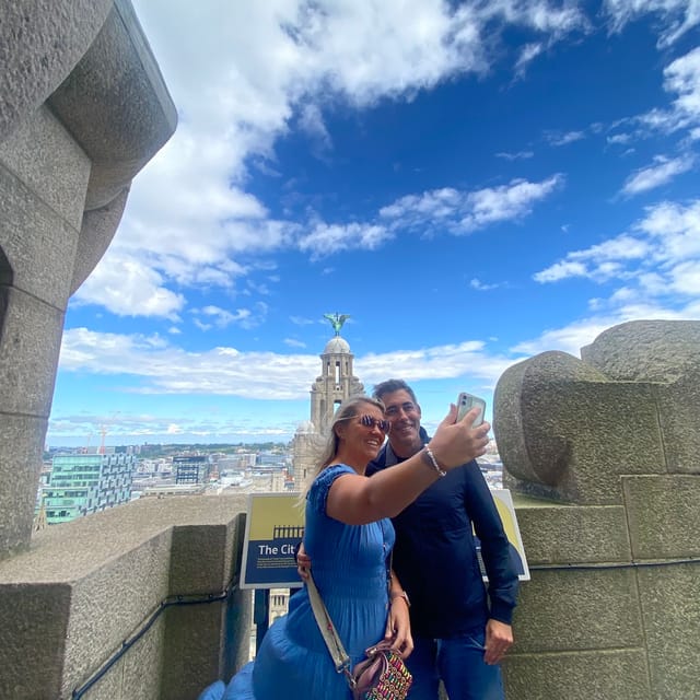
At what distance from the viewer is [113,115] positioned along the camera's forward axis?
6.44ft

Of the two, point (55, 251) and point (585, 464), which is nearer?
point (55, 251)

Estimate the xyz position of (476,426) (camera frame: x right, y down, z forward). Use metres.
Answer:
(0.38, 0.23, 1.20)

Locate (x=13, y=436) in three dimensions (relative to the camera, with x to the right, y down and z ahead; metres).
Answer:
(-1.36, 0.35, 1.61)

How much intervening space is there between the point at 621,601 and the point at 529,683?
0.66 m

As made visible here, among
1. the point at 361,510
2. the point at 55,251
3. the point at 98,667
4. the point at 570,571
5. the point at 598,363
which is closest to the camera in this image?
the point at 361,510

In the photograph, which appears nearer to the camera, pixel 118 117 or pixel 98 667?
pixel 98 667

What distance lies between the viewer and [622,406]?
233 cm

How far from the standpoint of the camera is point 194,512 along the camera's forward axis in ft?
7.93

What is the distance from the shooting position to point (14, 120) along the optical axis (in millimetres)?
1145

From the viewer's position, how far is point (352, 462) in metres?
1.48

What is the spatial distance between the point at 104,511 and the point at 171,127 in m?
2.32

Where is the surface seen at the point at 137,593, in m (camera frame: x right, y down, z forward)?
(-0.90, 1.03, 1.69)

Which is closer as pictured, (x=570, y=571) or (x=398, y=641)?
(x=398, y=641)

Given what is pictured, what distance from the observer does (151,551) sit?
5.91 feet

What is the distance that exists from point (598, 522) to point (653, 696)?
3.04 ft

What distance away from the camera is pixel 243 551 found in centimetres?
213

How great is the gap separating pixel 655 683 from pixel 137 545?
9.03ft

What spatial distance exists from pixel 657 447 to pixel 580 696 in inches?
55.3

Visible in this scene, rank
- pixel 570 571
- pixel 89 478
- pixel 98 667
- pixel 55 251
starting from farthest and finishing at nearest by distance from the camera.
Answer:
pixel 89 478 → pixel 570 571 → pixel 55 251 → pixel 98 667

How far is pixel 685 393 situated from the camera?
236cm

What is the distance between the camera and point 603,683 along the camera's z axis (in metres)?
2.13

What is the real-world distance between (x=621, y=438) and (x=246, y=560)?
221cm
